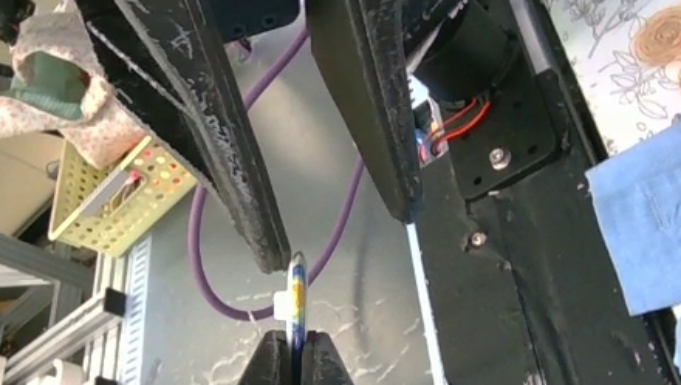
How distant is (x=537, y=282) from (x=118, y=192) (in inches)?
18.14

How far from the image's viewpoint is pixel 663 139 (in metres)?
0.375

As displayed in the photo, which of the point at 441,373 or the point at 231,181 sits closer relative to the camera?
the point at 231,181

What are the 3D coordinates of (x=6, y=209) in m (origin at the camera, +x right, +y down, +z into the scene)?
(-1.266, 0.064, 2.465)

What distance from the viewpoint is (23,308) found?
95.98 inches

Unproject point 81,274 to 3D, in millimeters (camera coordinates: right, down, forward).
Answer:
(-895, 283, 2239)

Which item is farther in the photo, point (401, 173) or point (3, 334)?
point (3, 334)

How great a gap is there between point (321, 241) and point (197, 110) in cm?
40.4

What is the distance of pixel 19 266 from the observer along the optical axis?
2139 mm

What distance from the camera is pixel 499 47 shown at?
0.457 meters

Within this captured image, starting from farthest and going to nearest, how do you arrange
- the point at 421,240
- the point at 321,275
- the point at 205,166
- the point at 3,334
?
the point at 3,334 > the point at 321,275 > the point at 421,240 > the point at 205,166

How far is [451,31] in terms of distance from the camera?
17.13 inches

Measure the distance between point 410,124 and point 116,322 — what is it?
0.643 meters

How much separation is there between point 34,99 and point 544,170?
0.539 m

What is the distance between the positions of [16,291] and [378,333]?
2502 millimetres

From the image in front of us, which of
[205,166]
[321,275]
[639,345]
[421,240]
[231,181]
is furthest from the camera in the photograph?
[321,275]

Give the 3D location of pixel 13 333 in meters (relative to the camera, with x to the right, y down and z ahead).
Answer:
(-1.264, 0.541, 2.462)

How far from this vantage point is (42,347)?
781mm

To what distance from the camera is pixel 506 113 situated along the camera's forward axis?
17.99 inches

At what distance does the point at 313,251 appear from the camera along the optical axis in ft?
1.786

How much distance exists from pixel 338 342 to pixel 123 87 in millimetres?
329

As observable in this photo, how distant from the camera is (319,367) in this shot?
11.3cm

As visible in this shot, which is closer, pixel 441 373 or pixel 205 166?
pixel 205 166
